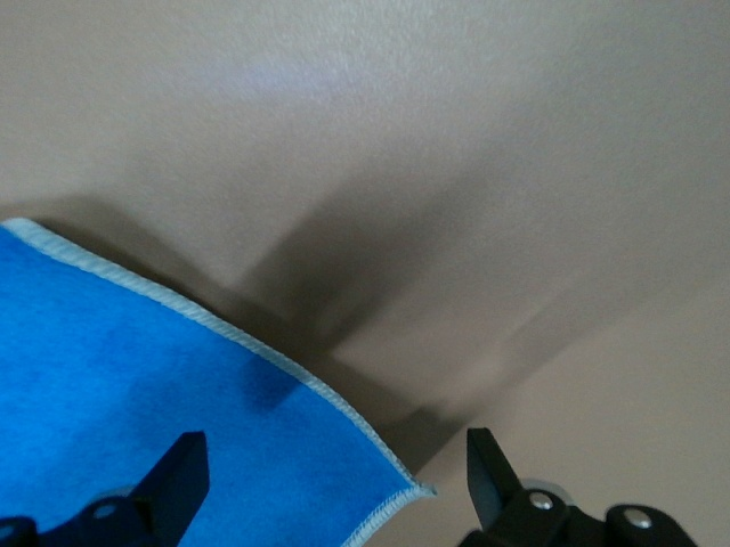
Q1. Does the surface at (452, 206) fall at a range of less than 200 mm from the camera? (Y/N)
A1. Y.

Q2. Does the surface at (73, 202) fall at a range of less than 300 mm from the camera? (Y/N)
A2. Y.

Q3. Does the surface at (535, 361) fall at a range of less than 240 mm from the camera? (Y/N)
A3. Y.

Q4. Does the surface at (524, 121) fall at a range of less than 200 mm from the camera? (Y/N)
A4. Y.

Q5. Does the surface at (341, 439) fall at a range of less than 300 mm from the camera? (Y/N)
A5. Y.

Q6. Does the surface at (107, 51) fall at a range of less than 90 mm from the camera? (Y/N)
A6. N.

